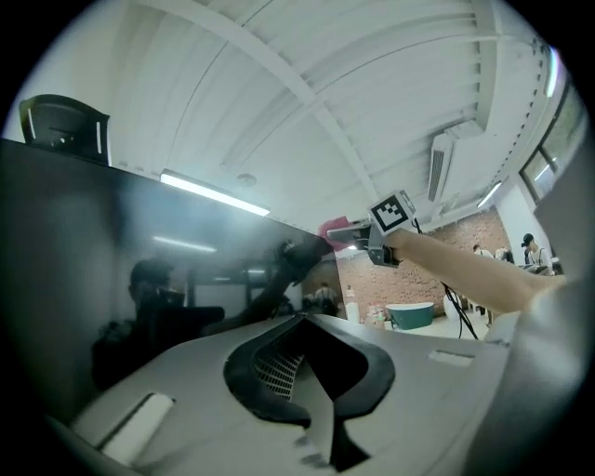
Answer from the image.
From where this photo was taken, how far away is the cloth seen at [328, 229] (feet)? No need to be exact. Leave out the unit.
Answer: 1
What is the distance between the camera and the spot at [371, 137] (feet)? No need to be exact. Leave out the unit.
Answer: 4
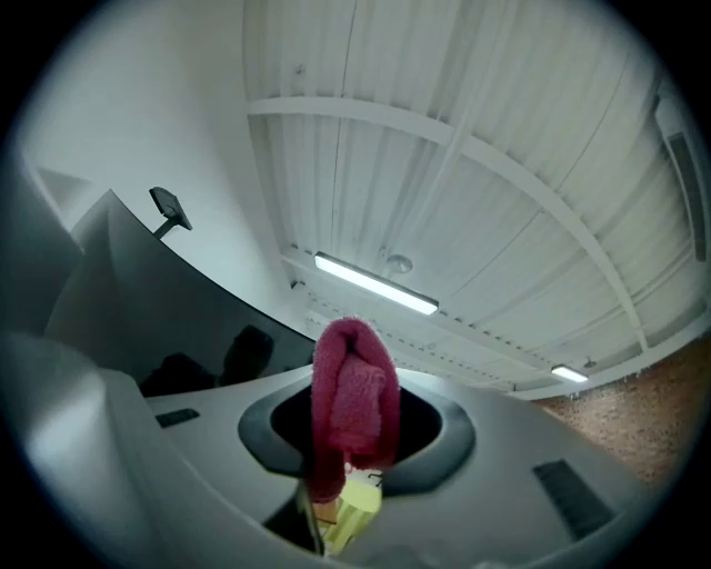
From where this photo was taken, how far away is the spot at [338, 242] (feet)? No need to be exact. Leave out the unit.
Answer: 6
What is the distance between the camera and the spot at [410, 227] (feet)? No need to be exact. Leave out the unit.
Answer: 4
